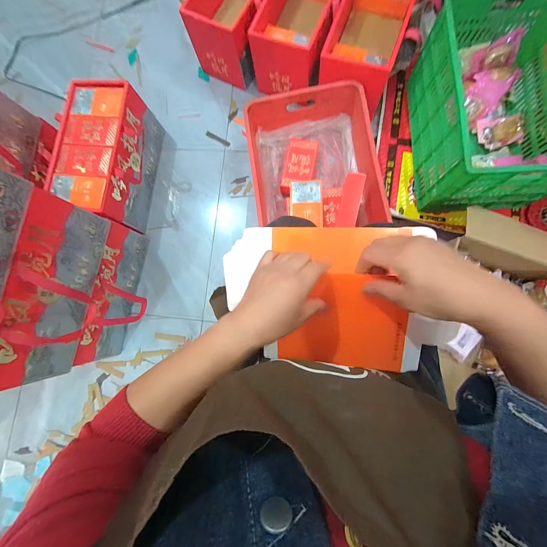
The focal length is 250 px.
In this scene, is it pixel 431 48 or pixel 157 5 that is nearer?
pixel 431 48

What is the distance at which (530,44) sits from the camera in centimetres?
72.2

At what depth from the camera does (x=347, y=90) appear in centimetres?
77.5

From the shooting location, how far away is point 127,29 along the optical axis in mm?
1090

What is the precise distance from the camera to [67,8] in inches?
45.41

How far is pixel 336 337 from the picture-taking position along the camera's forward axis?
343 millimetres

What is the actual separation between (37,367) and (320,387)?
0.670 metres

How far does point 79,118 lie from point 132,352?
751 mm

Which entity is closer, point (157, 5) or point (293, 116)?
point (293, 116)

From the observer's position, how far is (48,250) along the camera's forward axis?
547 millimetres

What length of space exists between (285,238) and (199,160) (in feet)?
2.364

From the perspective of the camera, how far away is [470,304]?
0.673 feet

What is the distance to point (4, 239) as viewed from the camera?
1.522 ft

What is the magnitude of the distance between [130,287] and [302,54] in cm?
89.0

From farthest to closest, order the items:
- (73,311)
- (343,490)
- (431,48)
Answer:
(431,48)
(73,311)
(343,490)

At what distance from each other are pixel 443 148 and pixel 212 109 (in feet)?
2.677

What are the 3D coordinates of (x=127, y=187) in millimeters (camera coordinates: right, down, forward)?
(-456, -268, 789)

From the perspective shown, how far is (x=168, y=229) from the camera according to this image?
884mm

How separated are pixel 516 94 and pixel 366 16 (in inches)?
21.10

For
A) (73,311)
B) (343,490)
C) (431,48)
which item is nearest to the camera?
(343,490)

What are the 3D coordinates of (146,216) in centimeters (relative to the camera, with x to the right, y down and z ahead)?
(-45.4, -20.5, 90.5)

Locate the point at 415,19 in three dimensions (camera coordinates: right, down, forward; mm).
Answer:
(479, -857, 854)
